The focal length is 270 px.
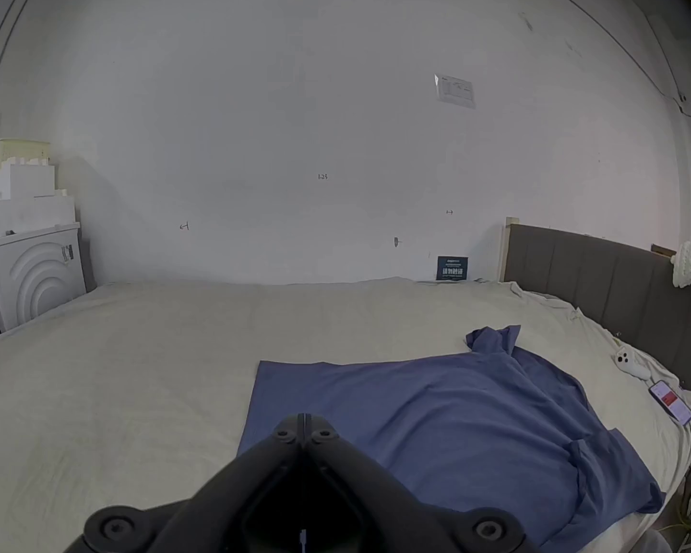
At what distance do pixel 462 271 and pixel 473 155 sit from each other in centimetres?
59.0

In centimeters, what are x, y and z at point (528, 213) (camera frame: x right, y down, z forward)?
(104.2, -36.8, 131.7)

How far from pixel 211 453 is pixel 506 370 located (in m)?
0.536

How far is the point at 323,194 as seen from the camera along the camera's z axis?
116.0 centimetres

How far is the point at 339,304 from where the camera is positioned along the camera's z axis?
873mm

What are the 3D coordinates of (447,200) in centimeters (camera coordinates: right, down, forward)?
(49.9, -36.6, 124.4)

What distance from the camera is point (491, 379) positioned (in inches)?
18.36

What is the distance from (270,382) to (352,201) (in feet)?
3.027

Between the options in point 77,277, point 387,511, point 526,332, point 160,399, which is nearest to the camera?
point 387,511

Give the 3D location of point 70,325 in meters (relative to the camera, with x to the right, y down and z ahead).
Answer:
(-0.830, 0.134, 0.522)

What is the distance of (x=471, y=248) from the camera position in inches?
51.69

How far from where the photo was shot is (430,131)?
1158mm

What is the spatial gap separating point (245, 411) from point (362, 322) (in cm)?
42.6

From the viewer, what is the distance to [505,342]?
1.807 feet

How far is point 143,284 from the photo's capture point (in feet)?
3.227

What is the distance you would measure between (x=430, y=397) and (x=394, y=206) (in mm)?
957

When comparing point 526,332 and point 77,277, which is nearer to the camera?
point 526,332

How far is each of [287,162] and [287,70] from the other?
1.505 ft

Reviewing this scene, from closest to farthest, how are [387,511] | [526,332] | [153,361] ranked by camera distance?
[387,511], [153,361], [526,332]

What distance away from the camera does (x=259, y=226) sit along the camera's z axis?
3.774 ft

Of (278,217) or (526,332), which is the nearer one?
(526,332)

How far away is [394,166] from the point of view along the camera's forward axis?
3.855ft
